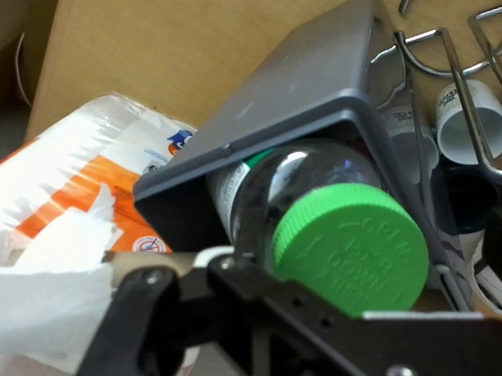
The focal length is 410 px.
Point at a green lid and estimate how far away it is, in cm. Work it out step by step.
Location: (349, 241)
Edges: (287, 211), (424, 283)
Apparent span = √((424 - 287)² + (283 - 211)²) = 155 px
Physical span ≈ 6.0 cm
Depth = focal length × physical span / apparent span = 410 × 6.0 / 155 = 15.9 cm
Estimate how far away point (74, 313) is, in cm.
17.6
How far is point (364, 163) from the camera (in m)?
0.185
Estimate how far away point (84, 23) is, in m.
0.558
